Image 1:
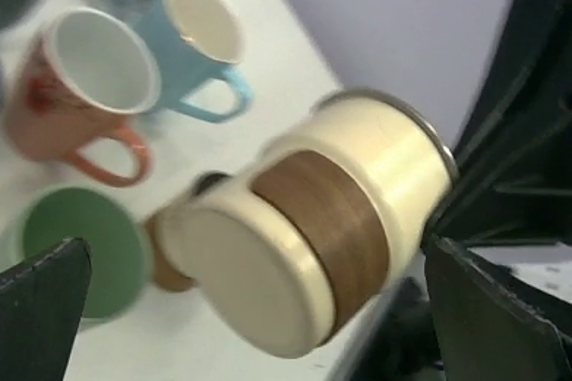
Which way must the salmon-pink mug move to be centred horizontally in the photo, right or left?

right

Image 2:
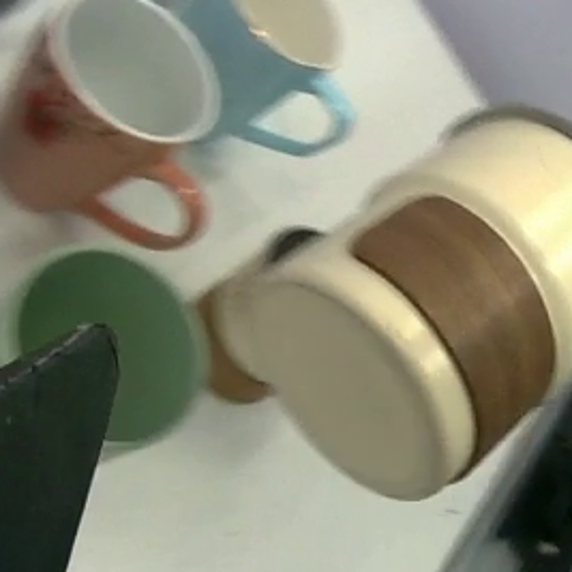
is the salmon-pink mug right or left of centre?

left

